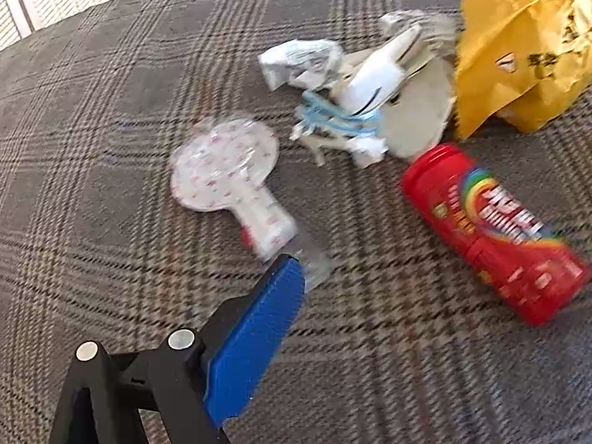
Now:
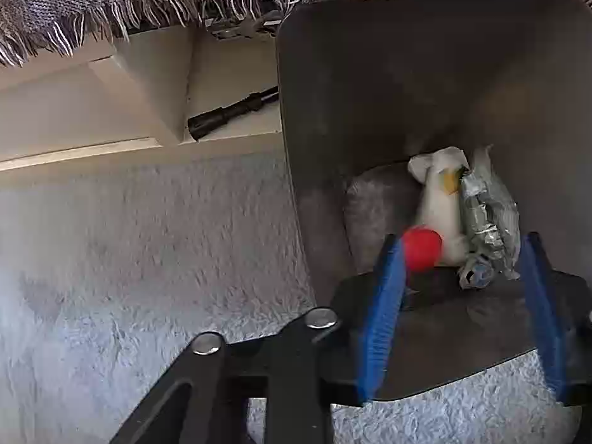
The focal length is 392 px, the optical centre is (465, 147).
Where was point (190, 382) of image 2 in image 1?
on the gripper
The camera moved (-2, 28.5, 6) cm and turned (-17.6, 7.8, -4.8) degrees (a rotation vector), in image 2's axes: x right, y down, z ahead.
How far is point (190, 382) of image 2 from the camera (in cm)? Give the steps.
Same point in image 1: it moves with the camera, so can't triangulate
Depth ≈ 5.0 cm
